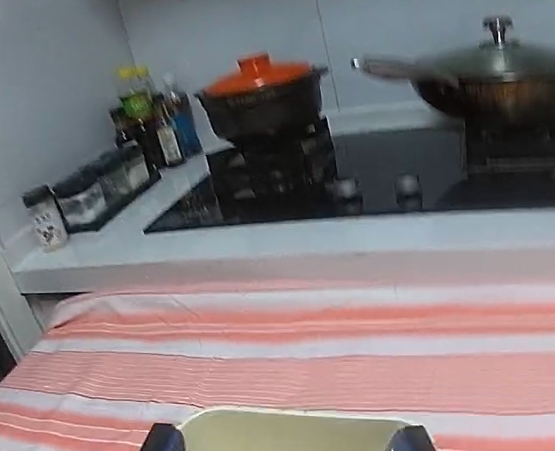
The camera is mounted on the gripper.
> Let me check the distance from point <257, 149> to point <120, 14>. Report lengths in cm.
approx. 59.1 centimetres
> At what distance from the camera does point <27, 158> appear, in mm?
approx. 910 millimetres
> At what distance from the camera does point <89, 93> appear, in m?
approx. 1.086 metres
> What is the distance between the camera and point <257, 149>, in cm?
approx. 92.6 centimetres
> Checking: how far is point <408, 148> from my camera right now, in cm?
approx. 93.7 centimetres
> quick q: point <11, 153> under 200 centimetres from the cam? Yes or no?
yes
